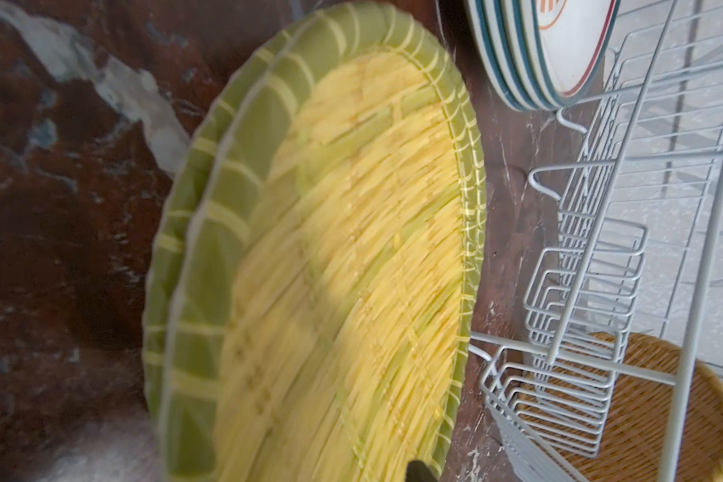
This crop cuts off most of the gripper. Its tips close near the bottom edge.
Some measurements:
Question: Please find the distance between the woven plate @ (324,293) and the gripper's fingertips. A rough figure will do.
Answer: 5 centimetres

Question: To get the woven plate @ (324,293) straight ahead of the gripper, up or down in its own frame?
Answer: up

